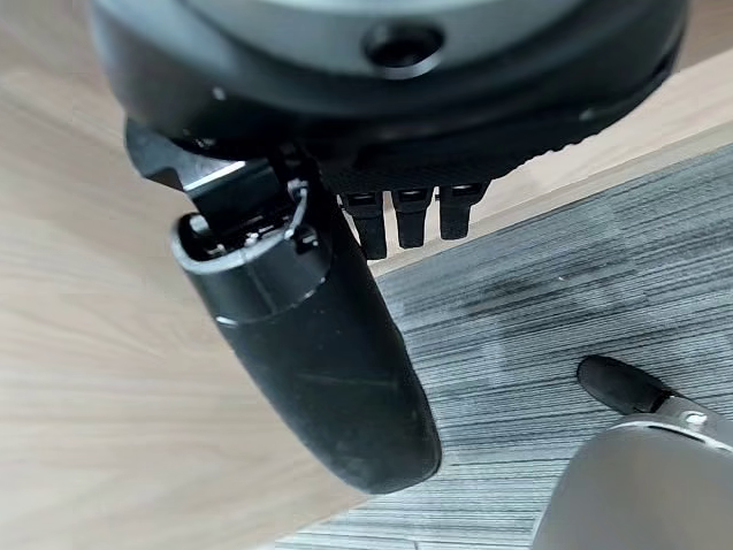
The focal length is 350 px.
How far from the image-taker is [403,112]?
50 mm

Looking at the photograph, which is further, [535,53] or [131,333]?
[131,333]

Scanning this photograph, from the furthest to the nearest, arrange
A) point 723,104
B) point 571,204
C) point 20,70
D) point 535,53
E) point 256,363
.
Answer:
point 571,204 > point 723,104 > point 20,70 > point 256,363 > point 535,53

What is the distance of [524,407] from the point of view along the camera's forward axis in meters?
0.576

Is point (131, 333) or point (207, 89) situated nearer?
point (207, 89)

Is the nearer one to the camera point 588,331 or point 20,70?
point 20,70

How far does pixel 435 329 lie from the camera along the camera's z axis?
69.0 cm

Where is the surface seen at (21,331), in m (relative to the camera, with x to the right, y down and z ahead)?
(-0.318, 0.053, 0.315)

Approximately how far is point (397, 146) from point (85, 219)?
42.6cm

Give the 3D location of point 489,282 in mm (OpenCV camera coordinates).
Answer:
(230, 14, 651)

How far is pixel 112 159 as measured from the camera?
390 mm

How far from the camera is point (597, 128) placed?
0.187ft

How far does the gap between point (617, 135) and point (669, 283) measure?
0.763 ft

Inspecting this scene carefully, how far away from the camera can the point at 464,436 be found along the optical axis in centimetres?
61.9

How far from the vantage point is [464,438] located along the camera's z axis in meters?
0.618

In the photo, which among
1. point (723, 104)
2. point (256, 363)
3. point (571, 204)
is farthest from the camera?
point (571, 204)

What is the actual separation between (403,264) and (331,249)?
665mm

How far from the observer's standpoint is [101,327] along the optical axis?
0.364m

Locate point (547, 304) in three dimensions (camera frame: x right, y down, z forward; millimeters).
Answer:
(306, 50, 591)

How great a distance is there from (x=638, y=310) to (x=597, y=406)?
0.519 feet

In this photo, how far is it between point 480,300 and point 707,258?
12.68 inches

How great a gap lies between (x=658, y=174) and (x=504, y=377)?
0.401 meters

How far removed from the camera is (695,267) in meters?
0.499
